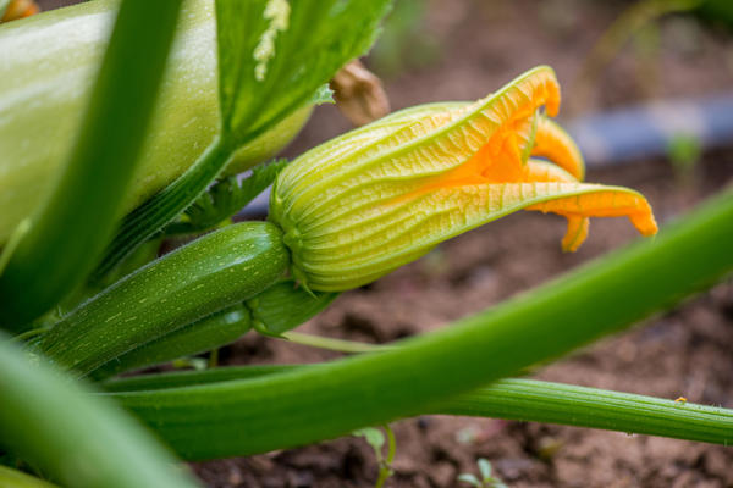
The estimated depth of the surface at x=227, y=322 from the camera is 15.7 inches.
The 3D distance between the yellow squash blossom @ x=439, y=183 and the young green zucchini @ x=167, y=295 comes to 3.8 inches.
In this image, the depth of the yellow squash blossom @ x=439, y=183 is roughly 14.9 inches.
From the green stem @ x=447, y=351 to the surface at x=99, y=95 it is 4.3 inches.
Out of the green stem @ x=447, y=351 and the young green zucchini @ x=167, y=295, the one further from the camera is the young green zucchini.
The distance from the camera to the surface at x=99, y=95 is 11.3 inches.
Seen from the camera, the surface at x=229, y=277 lies at a depth of 14.7 inches.
